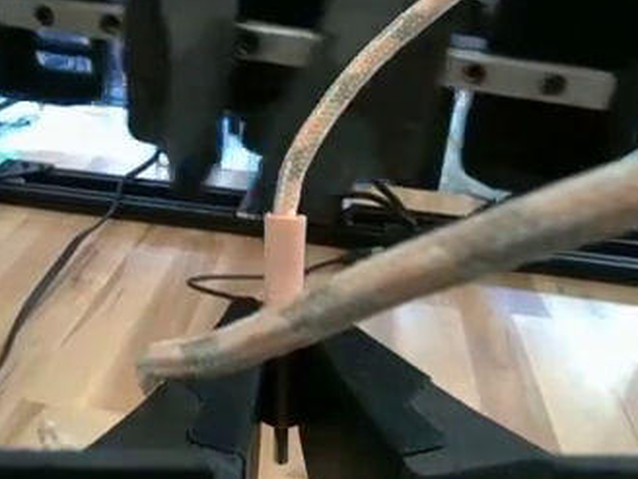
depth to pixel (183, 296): 575 mm
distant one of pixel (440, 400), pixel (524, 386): Pixel (524, 386)
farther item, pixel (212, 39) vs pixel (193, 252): Pixel (193, 252)
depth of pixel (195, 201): 743 mm
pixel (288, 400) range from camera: 101 mm
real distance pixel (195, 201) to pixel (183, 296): 196 mm
